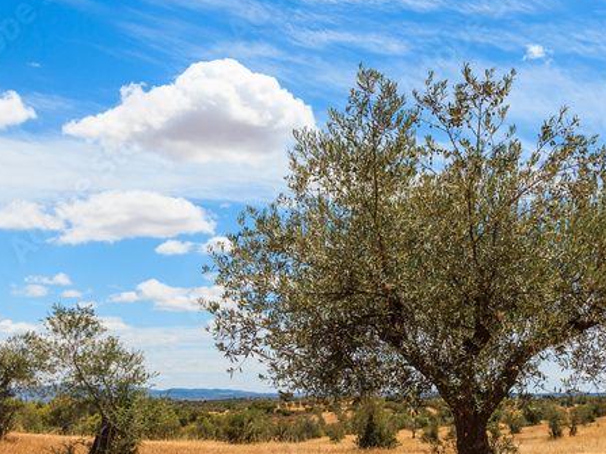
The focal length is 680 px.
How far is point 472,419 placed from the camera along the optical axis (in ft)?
45.4

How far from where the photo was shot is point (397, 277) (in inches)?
469

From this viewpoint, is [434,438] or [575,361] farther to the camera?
[434,438]

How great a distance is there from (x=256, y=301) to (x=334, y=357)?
1975 mm

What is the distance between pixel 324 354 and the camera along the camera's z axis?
14298 millimetres

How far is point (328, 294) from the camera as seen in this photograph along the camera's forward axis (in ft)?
42.9

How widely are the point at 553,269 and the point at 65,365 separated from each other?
26928 millimetres

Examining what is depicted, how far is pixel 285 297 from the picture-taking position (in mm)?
13465

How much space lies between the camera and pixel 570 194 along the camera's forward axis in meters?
13.0

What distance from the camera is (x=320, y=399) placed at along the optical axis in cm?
1451

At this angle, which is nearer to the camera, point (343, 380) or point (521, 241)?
point (521, 241)

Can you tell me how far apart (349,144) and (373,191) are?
1.19 m

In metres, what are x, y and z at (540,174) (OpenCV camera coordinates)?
(4.57, -1.01, 12.67)

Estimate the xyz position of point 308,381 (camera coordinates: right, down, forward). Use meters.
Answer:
(0.17, 3.25, 14.36)

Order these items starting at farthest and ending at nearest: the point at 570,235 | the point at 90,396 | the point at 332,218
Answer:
1. the point at 90,396
2. the point at 332,218
3. the point at 570,235

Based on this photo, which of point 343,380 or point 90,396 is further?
point 90,396

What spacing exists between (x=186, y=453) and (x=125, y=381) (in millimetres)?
8268

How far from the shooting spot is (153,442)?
4985 centimetres

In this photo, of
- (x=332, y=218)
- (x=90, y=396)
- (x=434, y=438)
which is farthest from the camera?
(x=434, y=438)

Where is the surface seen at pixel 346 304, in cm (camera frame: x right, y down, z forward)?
(88, 150, 1316)

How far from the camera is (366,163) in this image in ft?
42.9

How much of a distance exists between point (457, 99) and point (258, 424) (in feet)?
185

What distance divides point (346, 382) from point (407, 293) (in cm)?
354
